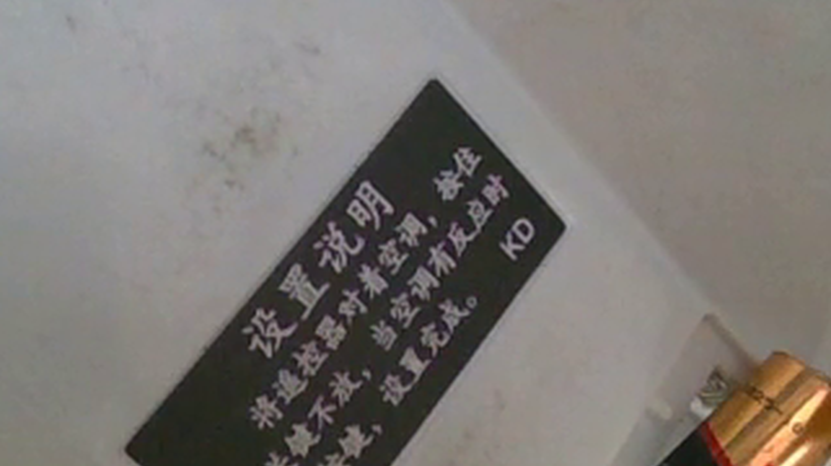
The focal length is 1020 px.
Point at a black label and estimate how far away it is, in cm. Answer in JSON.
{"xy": [296, 410], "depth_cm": 7.5}
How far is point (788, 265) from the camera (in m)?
0.120
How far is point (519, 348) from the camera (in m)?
0.083
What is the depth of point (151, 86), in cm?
7.1
